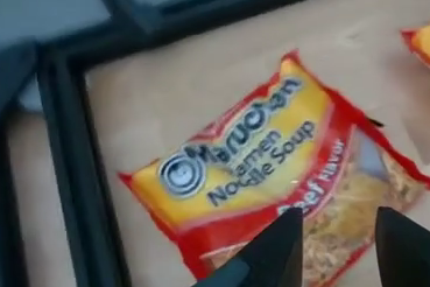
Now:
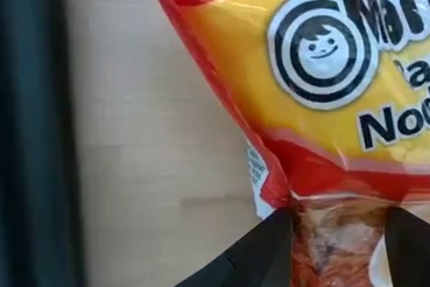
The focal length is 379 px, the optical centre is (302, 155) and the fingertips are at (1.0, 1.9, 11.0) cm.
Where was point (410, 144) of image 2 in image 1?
[239, 198]
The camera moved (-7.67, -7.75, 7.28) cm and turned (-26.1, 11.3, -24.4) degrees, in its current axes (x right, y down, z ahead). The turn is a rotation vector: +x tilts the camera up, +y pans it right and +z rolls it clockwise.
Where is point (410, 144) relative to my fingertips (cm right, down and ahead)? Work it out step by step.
Same point in image 1: (239, 198)
Lens distortion: small
Without the rotation = (239, 198) rotated by (26.1, -11.3, 24.4) degrees = (178, -31)
Disparity in x = 178 - 410 = -232 px
Pixels from centre = 178 - 302 = -124 px
Depth = (focal length * move right - pixels from centre * move ahead) / disparity = (379 * (-7.67) - (-124) * 7.28) / (-232) = (-2906.93 - (-902.72)) / (-232) = -2004.21 / (-232) = 8.6 cm
Right of the camera = (x - centre x) * depth / focal length = (410 - 302) * 8.6 / 379 = 2.5 cm
Down from the camera = (y - centre y) * depth / focal length = (144 - 155) * 8.6 / 379 = -0.2 cm
From the fingertips = (right, down, depth) - fingertips = (2.5, -0.2, 8.6) - (1.0, 1.9, 11.0) = (1.5, -2.1, -2.4) cm
Would the fingertips close on that exact spot? no
